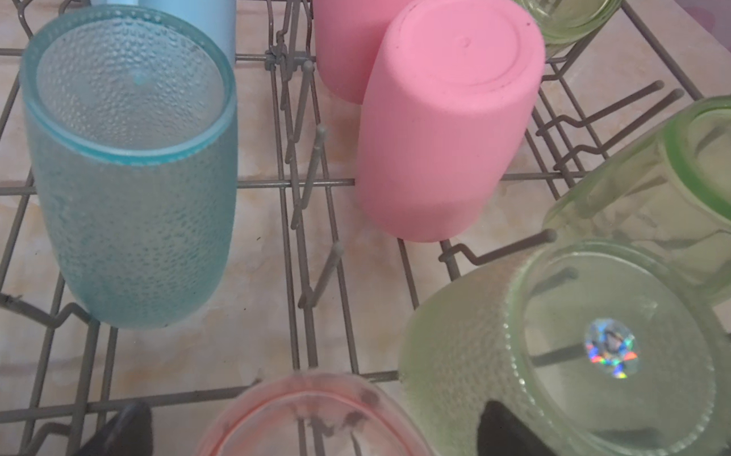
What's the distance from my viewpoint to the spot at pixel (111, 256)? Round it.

The depth is 0.12 m.

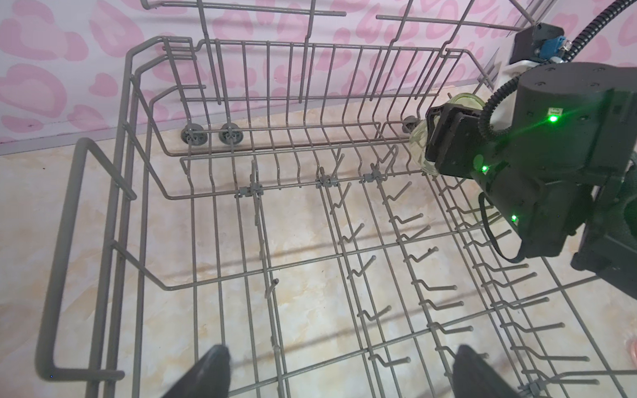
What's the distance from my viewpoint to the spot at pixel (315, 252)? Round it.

The depth is 0.39 m.

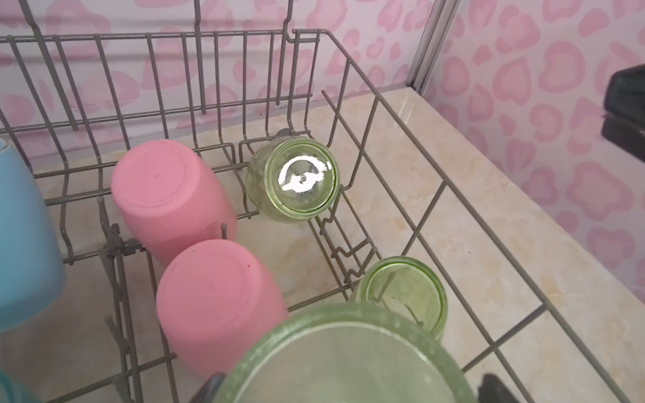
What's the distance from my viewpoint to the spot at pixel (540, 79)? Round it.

The depth is 0.55 m.

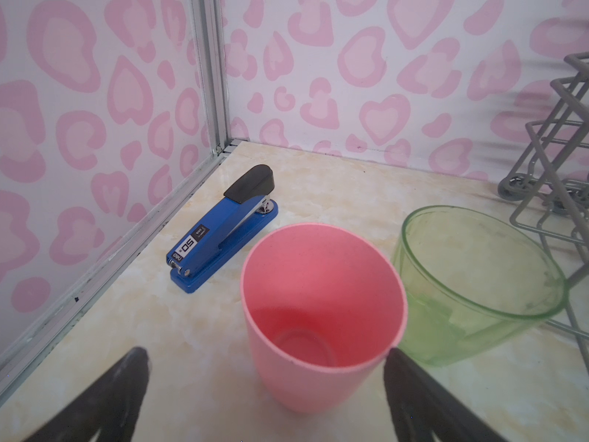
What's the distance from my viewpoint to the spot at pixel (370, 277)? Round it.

The depth is 0.15 m.

